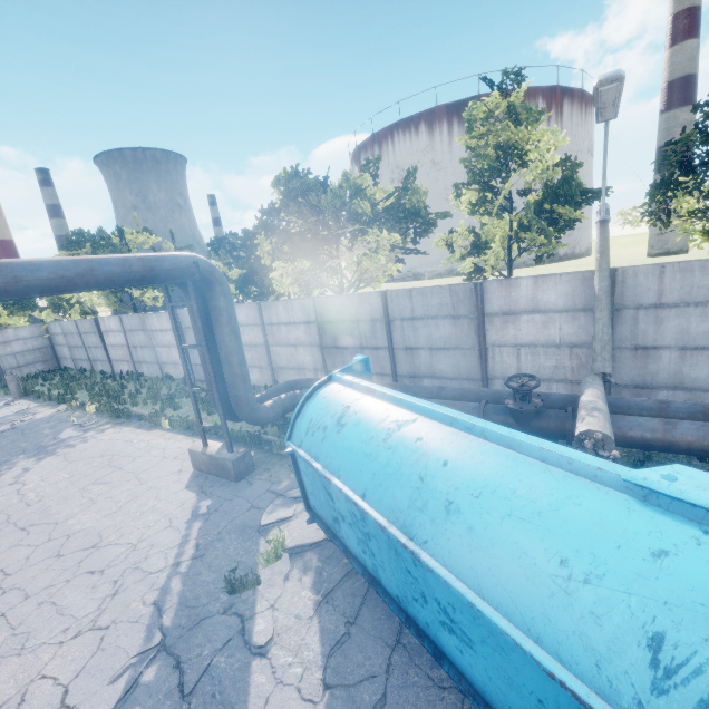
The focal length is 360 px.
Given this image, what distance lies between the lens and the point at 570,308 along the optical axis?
882 cm

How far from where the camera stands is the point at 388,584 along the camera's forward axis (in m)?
4.22

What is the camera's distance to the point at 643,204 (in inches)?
495

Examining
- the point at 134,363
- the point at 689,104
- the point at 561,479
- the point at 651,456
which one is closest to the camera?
the point at 561,479

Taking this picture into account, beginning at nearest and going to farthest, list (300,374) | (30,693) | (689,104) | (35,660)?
1. (30,693)
2. (35,660)
3. (300,374)
4. (689,104)

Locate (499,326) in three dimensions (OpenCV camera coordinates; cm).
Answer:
(400, -79, 981)

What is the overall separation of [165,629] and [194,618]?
39 centimetres

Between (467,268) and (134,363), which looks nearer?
(467,268)

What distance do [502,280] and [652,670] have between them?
8.71m

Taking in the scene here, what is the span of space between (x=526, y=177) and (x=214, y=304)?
13.1 meters

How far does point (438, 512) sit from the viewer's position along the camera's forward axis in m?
3.23

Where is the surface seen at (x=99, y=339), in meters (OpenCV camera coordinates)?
(-16.23, -0.97, 22.69)

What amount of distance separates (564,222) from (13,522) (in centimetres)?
1809

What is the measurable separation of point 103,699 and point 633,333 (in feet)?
37.0

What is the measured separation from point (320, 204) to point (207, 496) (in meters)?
10.4

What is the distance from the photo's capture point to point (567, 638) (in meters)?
2.22

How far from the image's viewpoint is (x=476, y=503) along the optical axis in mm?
3043

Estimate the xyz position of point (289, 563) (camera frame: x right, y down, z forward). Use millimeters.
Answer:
(-1070, 3428, 5843)

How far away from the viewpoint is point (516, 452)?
330cm

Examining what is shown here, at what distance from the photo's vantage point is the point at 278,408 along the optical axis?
9841 millimetres

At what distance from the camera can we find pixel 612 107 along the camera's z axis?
23.1 feet

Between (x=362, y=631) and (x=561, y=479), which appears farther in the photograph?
(x=362, y=631)

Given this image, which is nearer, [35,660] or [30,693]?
[30,693]
